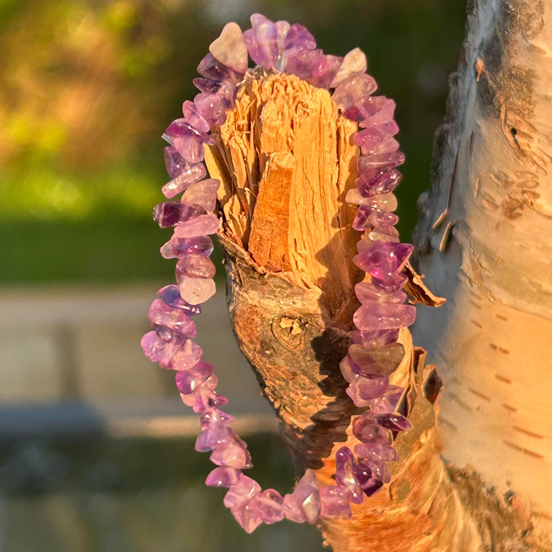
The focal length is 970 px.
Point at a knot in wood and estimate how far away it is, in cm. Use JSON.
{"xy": [289, 331], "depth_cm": 14.9}
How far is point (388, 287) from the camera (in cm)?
14.9
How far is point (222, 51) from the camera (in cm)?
14.7
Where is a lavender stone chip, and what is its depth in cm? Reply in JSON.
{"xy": [383, 316], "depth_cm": 14.7}
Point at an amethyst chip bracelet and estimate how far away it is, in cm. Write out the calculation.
Location: (369, 257)
Edge pixels: (265, 17), (303, 520)
Size in the image = √((303 − 265)² + (520 − 17)²) = 504 px
Actual size ≈ 7.8 cm
Depth = focal length × actual size / size in the image = 970 × 7.8 / 504 = 15.0 cm
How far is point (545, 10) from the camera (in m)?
0.143
